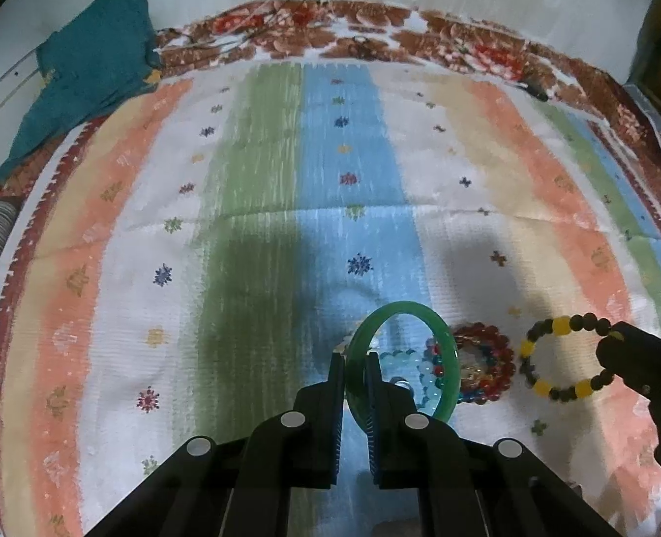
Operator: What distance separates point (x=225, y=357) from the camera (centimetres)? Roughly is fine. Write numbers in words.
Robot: Twenty-two centimetres
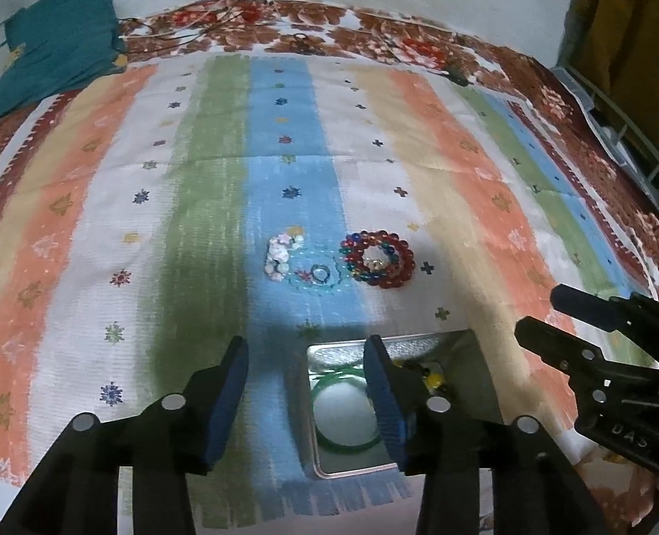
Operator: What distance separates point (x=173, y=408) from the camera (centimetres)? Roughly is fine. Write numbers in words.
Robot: Seven centimetres
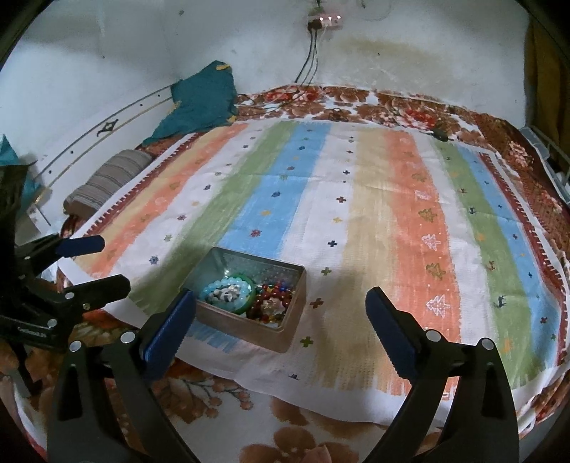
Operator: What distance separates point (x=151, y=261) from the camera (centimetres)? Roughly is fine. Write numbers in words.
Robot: Thirty-eight centimetres
